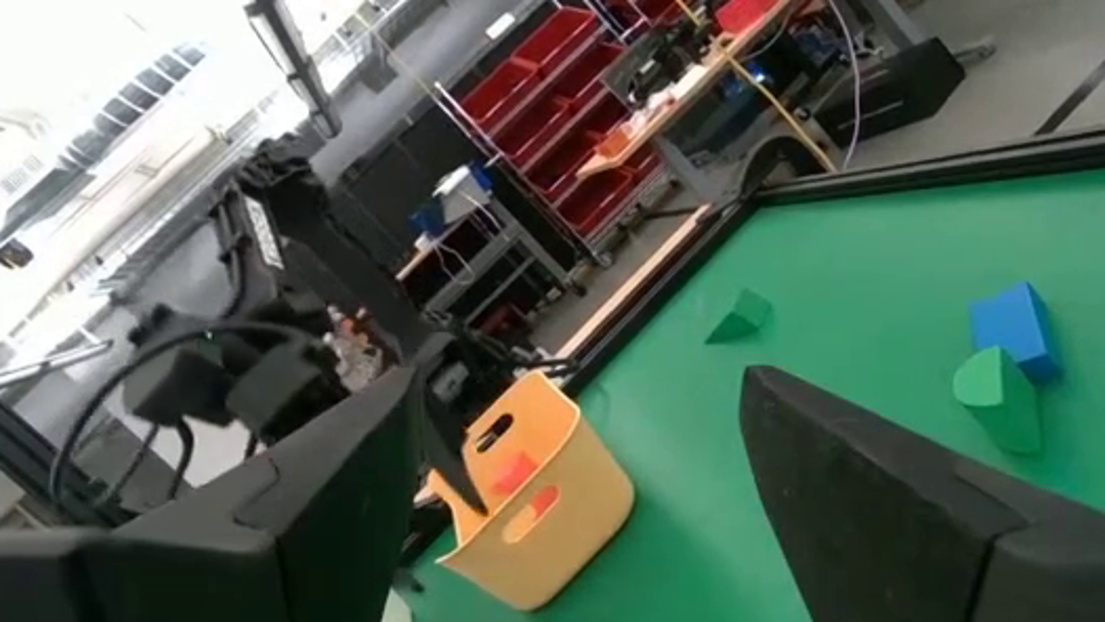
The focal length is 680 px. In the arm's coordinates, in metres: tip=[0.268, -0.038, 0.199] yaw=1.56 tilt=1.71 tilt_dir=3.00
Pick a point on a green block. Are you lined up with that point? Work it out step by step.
Green block: at (988, 383)
Going straight down, the gripper lands: below the picture
Offset right in the picture ≈ 0.099 m
Offset up in the picture ≈ 0.174 m
Picture right, in the arm's axes = (cos(yaw), sin(yaw)) = (cos(1.56), sin(1.56)) = (0.011, 1.000)
Picture up, in the arm's axes = (-sin(yaw), cos(yaw)) = (-1.000, 0.011)
Move = offset right × picture right + offset up × picture up = 0.099 × (0.011, 1.000) + 0.174 × (-1.000, 0.011) = (-0.173, 0.101) m
Goal = tip + move = (0.268, -0.038) + (-0.173, 0.101) = (0.095, 0.063) m
Distance to move = √((-0.173)² + 0.101²) = 0.200 m
Lined up (within 0.02 m)? 0.200 ≥ 0.02, so no
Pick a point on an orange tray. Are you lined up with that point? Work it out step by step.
Orange tray: at (543, 494)
Going straight down, the gripper lands: below the picture
Offset right in the picture ≈ -0.130 m
Offset up in the picture ≈ 0.346 m
Picture right, in the arm's axes = (cos(yaw), sin(yaw)) = (cos(1.56), sin(1.56)) = (0.011, 1.000)
Picture up, in the arm's axes = (-sin(yaw), cos(yaw)) = (-1.000, 0.011)
Move = offset right × picture right + offset up × picture up = -0.130 × (0.011, 1.000) + 0.346 × (-1.000, 0.011) = (-0.347, -0.126) m
Goal = tip + move = (0.268, -0.038) + (-0.347, -0.126) = (-0.079, -0.164) m
Distance to move = √((-0.347)² + (-0.126)²) = 0.369 m
Lined up (within 0.02 m)? 0.369 ≥ 0.02, so no
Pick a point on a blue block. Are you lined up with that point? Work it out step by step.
Blue block: at (1011, 324)
Going straight down, the gripper lands: below the picture
Offset right in the picture ≈ 0.138 m
Offset up in the picture ≈ 0.216 m
Picture right, in the arm's axes = (cos(yaw), sin(yaw)) = (cos(1.56), sin(1.56)) = (0.011, 1.000)
Picture up, in the arm's axes = (-sin(yaw), cos(yaw)) = (-1.000, 0.011)
Move = offset right × picture right + offset up × picture up = 0.138 × (0.011, 1.000) + 0.216 × (-1.000, 0.011) = (-0.214, 0.140) m
Goal = tip + move = (0.268, -0.038) + (-0.214, 0.140) = (0.054, 0.102) m
Distance to move = √((-0.214)² + 0.140²) = 0.256 m
Lined up (within 0.02 m)? 0.256 ≥ 0.02, so no
